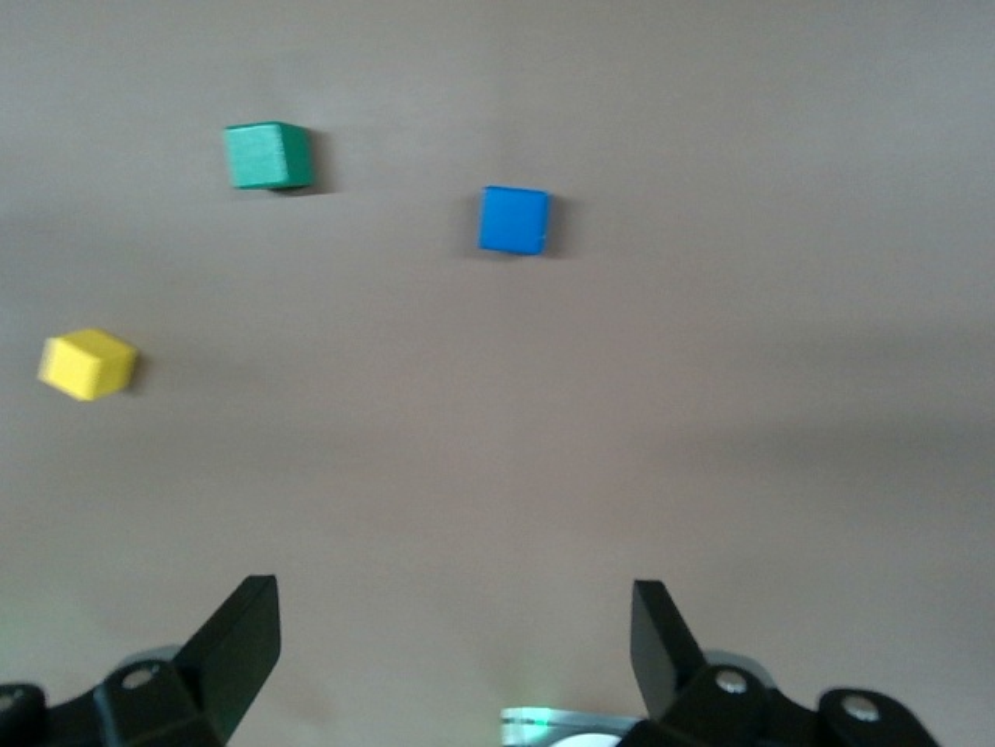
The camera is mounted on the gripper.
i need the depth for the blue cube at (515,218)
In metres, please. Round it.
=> 0.48
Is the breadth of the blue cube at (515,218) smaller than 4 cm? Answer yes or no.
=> no
